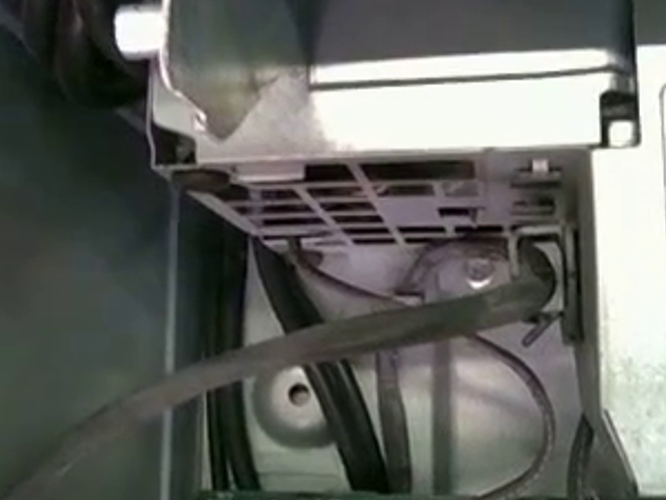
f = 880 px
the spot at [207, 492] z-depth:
8.3 in
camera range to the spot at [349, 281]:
8.4 in
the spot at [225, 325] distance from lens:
8.8 in
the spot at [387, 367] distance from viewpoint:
8.4 in
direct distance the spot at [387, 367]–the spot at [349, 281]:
0.9 in
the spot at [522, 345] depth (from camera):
8.3 in
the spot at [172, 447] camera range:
8.3 in
